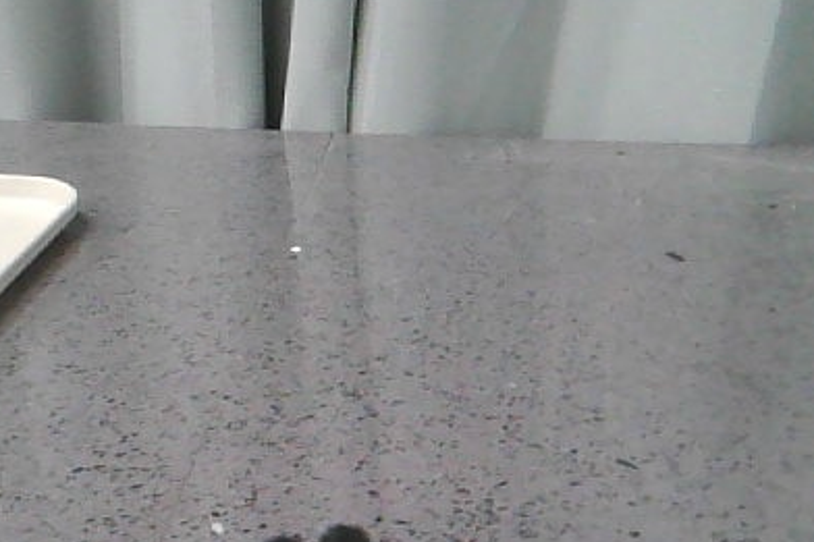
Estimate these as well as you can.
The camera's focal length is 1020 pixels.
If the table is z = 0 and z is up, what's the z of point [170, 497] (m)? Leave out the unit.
0.000
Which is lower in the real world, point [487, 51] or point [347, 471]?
point [347, 471]
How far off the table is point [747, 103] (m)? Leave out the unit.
0.021
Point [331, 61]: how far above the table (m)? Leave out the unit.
0.039
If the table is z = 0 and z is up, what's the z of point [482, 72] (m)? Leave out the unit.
0.032
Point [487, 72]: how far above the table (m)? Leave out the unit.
0.032
